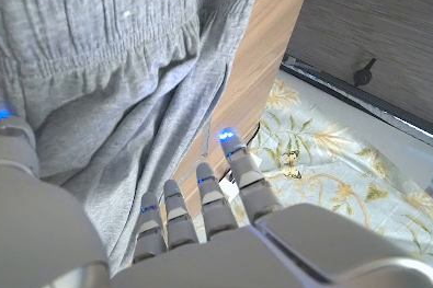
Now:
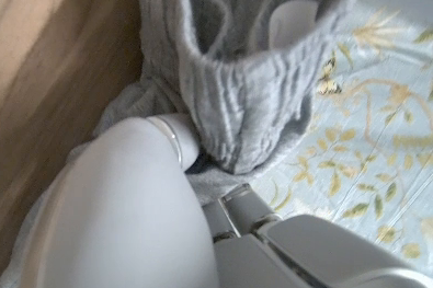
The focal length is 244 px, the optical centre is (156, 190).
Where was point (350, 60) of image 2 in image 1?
[310, 155]
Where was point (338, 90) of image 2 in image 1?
[298, 176]
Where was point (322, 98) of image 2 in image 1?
[286, 179]
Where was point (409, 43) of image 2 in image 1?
[353, 154]
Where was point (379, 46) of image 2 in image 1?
[332, 150]
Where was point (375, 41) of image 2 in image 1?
[329, 145]
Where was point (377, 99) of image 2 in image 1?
[327, 190]
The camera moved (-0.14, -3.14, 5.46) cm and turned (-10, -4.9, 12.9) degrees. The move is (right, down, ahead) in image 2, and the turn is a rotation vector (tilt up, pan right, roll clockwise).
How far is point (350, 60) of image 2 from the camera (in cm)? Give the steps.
Match in image 1: (310, 155)
Lens distortion: small, but non-square pixels can throw off triangulation
Estimated depth: about 57.4 cm
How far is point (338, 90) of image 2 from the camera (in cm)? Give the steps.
Match in image 1: (298, 176)
Lens distortion: small, but non-square pixels can throw off triangulation
Estimated depth: about 58.1 cm
